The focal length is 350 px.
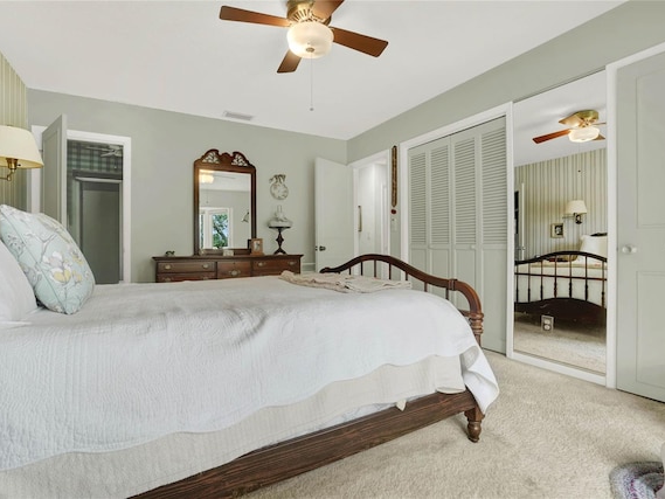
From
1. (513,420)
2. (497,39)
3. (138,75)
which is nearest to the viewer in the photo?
(513,420)

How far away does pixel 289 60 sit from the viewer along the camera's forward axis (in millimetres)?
2551

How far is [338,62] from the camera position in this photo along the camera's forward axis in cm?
302

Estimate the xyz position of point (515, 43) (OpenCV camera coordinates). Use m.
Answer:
(1.45, -1.62, 2.73)

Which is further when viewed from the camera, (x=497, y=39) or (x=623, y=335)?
(x=497, y=39)

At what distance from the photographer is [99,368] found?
0.86m

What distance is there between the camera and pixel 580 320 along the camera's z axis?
341 centimetres

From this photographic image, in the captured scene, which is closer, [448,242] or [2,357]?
[2,357]

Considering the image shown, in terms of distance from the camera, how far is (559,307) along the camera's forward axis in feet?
11.5

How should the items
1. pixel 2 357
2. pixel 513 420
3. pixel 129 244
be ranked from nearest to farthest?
pixel 2 357
pixel 513 420
pixel 129 244

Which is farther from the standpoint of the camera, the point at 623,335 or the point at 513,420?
the point at 623,335

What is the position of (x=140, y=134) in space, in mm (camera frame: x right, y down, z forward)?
(-2132, -1274, 3870)

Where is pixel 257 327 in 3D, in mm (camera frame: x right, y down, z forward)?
(-237, 249, 1103)

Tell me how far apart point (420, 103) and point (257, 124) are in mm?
2038

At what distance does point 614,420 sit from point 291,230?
12.3ft

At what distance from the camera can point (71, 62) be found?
9.77 ft

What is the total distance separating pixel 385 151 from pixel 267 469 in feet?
12.9

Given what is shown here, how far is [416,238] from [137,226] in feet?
10.3

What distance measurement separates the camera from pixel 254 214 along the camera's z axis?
4478mm

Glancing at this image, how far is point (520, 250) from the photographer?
398 cm

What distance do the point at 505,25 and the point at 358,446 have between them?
9.49ft

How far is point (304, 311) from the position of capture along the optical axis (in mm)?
1219

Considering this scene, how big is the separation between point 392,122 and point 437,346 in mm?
3516
